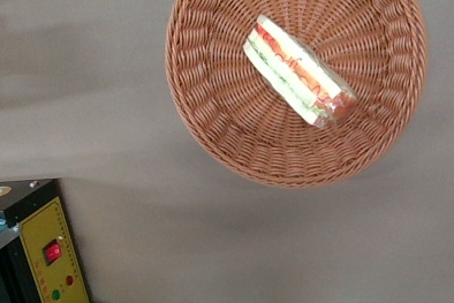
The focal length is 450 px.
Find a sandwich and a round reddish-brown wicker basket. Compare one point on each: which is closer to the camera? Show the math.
Sandwich: pixel (300, 73), depth ≈ 45.9 cm
Round reddish-brown wicker basket: pixel (210, 104), depth ≈ 55.4 cm
Compare the depths: 45.9 < 55.4
Closer to the camera: sandwich
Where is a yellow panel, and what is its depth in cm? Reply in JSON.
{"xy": [48, 277], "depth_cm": 58.7}
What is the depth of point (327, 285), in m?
0.67
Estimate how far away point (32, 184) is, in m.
0.60
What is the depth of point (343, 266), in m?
0.65
